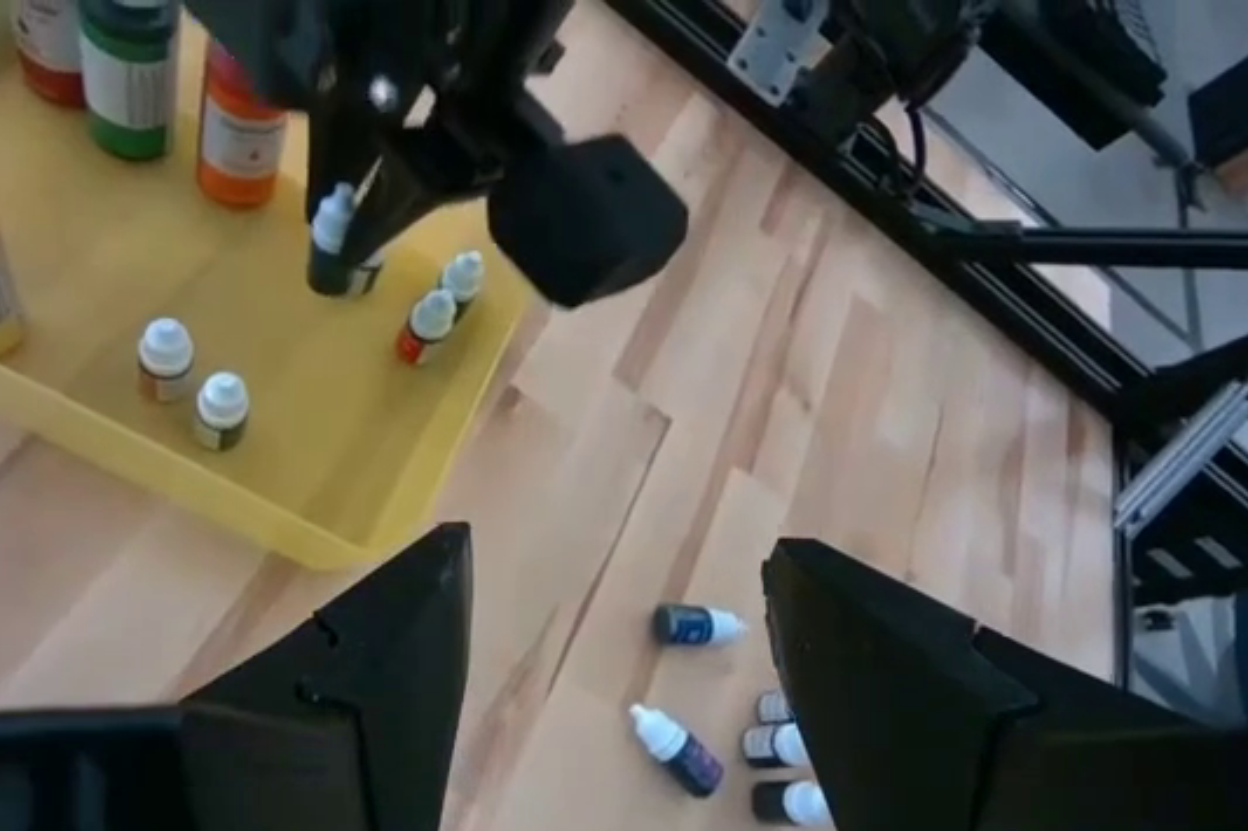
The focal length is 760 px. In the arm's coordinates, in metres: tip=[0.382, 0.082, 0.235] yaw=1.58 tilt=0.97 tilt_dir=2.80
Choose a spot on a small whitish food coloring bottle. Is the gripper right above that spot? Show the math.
Small whitish food coloring bottle: pixel (221, 406)
Where the gripper would land: (325, 757)
Offset right in the image ≈ -0.064 m
Offset up in the image ≈ 0.109 m
Image right, in the arm's axes = (cos(yaw), sin(yaw)) = (cos(1.58), sin(1.58)) = (-0.009, 1.000)
Image up, in the arm's axes = (-sin(yaw), cos(yaw)) = (-1.000, -0.009)
Move = offset right × image right + offset up × image up = -0.064 × (-0.009, 1.000) + 0.109 × (-1.000, -0.009) = (-0.108, -0.065) m
Target = tip + move = (0.382, 0.082) + (-0.108, -0.065) = (0.274, 0.017) m
Distance to move = √((-0.108)² + (-0.065)²) = 0.126 m
Lined up (within 0.02 m)? 0.126 ≥ 0.02, so no
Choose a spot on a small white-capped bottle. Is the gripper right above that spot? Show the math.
Small white-capped bottle: pixel (462, 279)
Where the gripper would land: (325, 757)
Offset right in the image ≈ 0.021 m
Offset up in the image ≈ 0.199 m
Image right, in the arm's axes = (cos(yaw), sin(yaw)) = (cos(1.58), sin(1.58)) = (-0.009, 1.000)
Image up, in the arm's axes = (-sin(yaw), cos(yaw)) = (-1.000, -0.009)
Move = offset right × image right + offset up × image up = 0.021 × (-0.009, 1.000) + 0.199 × (-1.000, -0.009) = (-0.199, 0.019) m
Target = tip + move = (0.382, 0.082) + (-0.199, 0.019) = (0.183, 0.101) m
Distance to move = √((-0.199)² + 0.019²) = 0.200 m
Lined up (within 0.02 m)? 0.200 ≥ 0.02, so no
